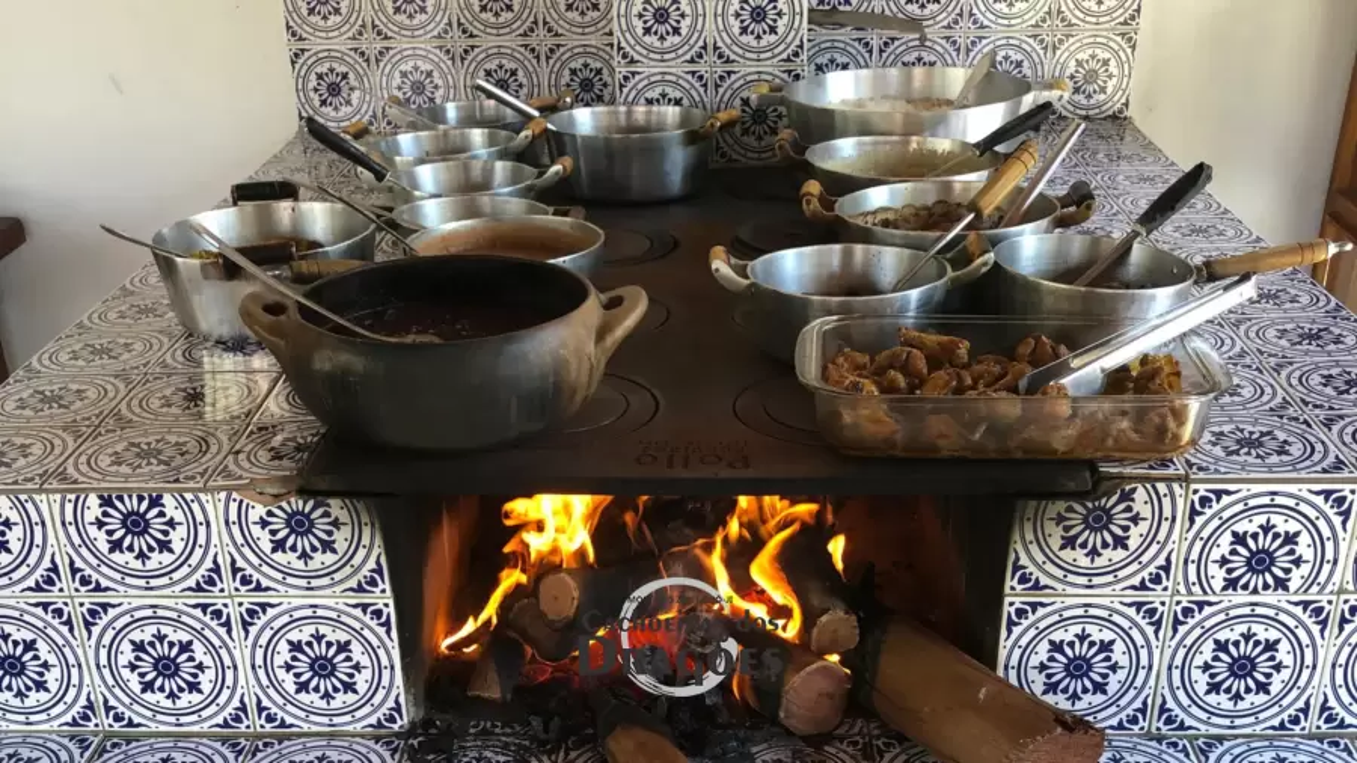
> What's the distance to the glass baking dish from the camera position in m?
About 1.61 metres
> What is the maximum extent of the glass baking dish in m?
About 0.36 metres
